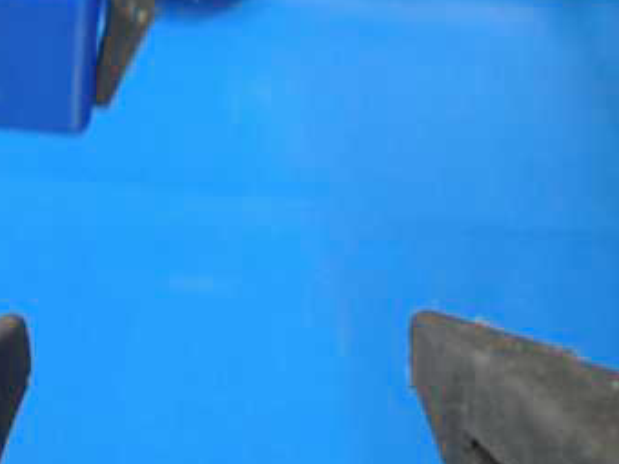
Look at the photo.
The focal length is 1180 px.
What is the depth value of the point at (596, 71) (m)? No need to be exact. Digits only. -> 0.71
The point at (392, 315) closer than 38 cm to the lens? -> no
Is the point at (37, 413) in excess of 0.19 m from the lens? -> yes
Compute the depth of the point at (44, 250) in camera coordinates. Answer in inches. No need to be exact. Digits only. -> 21
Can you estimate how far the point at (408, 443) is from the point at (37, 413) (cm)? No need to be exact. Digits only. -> 15
